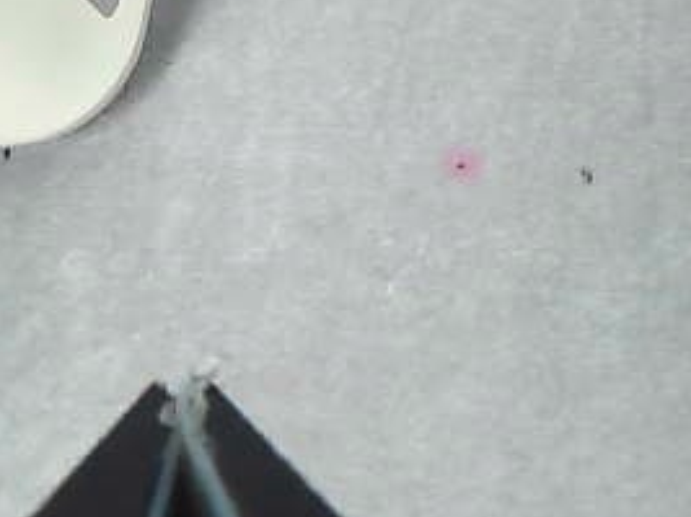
Q: Camera-to-spot at <531, 275> range? (Unit: cm)
A: 35.7
Q: distance camera the spot at <291, 169>
(Unit: cm)
A: 37.8
Q: Estimate, in the real 3D scene, the distance from the spot at <89, 140> to the spot at <29, 208>. (Unit: cm)
A: 3.1
